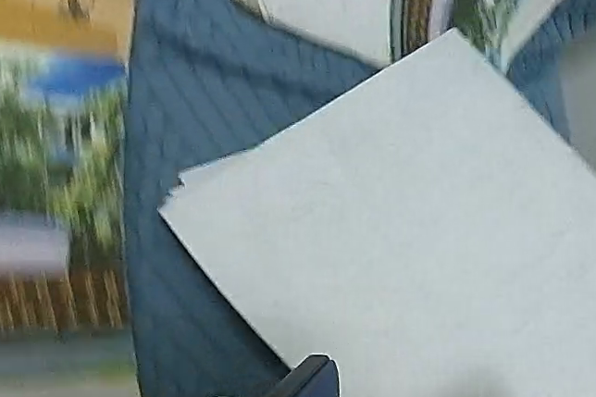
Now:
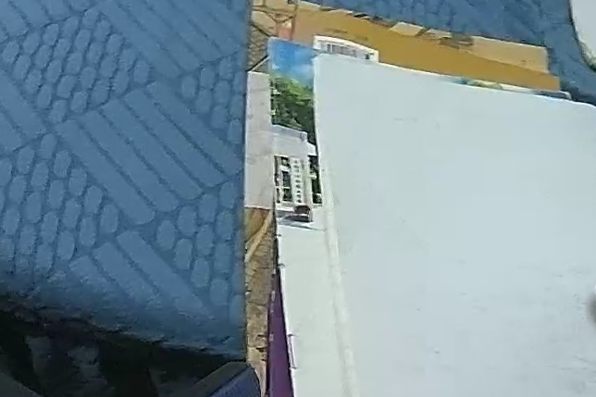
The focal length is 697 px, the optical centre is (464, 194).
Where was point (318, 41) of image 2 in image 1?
out of view
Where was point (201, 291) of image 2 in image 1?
out of view
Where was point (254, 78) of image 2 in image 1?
out of view
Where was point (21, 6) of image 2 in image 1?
out of view
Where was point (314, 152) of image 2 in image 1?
out of view
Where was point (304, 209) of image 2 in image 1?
out of view
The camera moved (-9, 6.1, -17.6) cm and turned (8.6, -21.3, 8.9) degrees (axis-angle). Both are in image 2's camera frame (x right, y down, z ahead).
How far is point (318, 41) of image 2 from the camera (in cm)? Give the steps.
In image 1: out of view, so can't triangulate
Depth ~ 33.8 cm
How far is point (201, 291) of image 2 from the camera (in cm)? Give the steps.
In image 1: out of view, so can't triangulate
Depth ~ 28.5 cm
